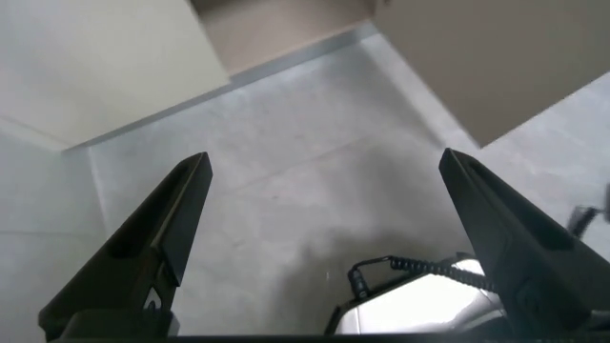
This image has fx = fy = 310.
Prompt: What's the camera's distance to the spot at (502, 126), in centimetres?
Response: Around 52.5 cm

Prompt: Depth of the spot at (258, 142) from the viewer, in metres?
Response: Around 0.795 m

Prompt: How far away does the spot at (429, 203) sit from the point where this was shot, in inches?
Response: Around 29.3 in

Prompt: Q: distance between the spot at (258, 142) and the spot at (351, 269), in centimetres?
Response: Around 38.3 cm

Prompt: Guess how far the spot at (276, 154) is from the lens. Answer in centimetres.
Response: Around 78.7 cm

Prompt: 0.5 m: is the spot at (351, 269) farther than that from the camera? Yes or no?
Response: Yes

